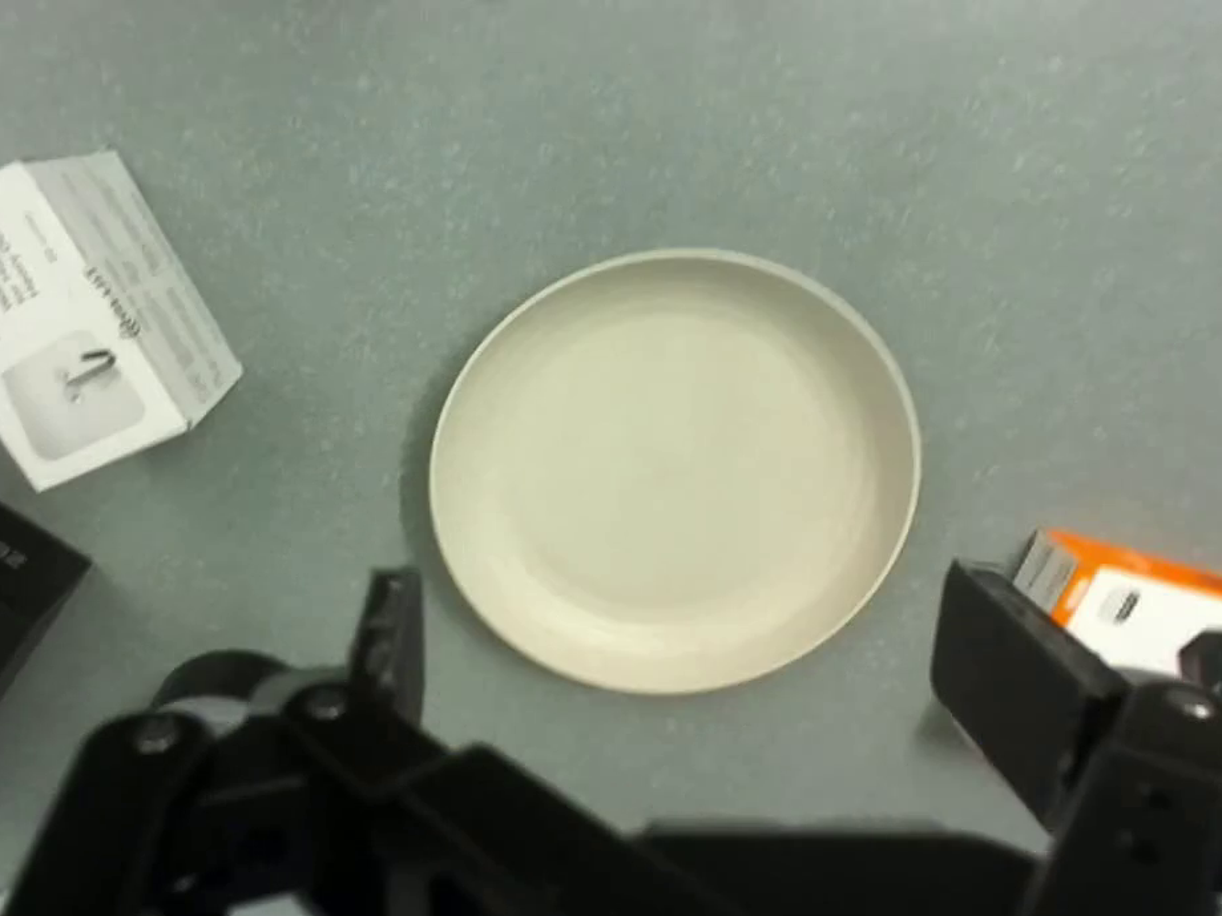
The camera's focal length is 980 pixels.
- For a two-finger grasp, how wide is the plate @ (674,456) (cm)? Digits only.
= 25.8
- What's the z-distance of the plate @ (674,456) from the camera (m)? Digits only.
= 0.536
